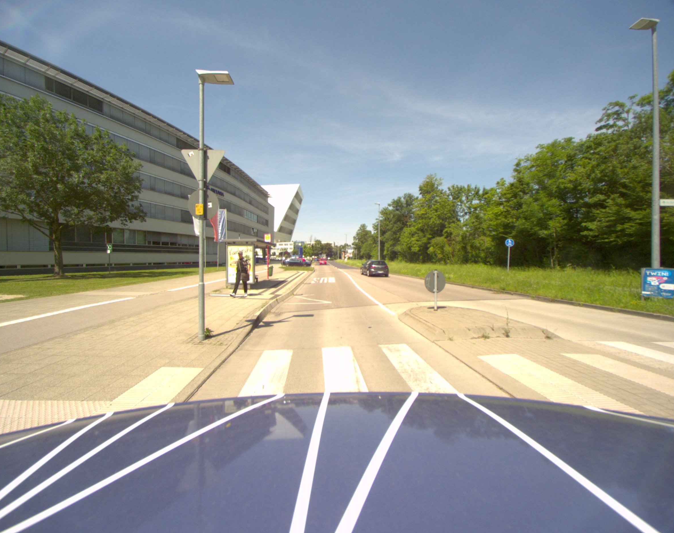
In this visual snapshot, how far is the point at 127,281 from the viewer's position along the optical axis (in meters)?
15.6

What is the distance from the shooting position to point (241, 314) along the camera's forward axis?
7.33 m

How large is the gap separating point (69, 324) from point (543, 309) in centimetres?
1388

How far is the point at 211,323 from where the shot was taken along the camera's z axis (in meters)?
6.31

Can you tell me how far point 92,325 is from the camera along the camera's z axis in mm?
5971

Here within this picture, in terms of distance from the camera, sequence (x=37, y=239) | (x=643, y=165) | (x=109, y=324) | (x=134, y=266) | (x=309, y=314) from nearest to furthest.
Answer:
1. (x=109, y=324)
2. (x=309, y=314)
3. (x=643, y=165)
4. (x=37, y=239)
5. (x=134, y=266)

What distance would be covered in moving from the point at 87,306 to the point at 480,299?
1454 cm

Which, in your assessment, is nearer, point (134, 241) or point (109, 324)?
point (109, 324)

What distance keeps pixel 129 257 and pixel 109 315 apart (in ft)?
90.4

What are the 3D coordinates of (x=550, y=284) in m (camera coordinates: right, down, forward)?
(9.36, 0.79, 11.80)

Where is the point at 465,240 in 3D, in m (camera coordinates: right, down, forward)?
(17.11, -3.55, 35.45)

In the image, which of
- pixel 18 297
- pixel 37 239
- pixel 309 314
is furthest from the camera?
pixel 37 239

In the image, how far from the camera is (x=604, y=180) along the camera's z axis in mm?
18033

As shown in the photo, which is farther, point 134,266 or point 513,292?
point 134,266

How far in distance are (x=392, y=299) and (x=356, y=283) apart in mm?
6535

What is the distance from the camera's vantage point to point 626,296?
29.7 ft

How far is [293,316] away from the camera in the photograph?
811 cm

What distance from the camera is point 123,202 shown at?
16.7 metres

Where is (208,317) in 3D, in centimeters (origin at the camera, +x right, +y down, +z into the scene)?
(-350, 136, 693)

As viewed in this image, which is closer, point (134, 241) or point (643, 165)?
point (643, 165)

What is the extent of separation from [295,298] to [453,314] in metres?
6.79

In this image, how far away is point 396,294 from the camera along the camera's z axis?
39.6 ft

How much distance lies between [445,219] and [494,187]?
10.3 meters
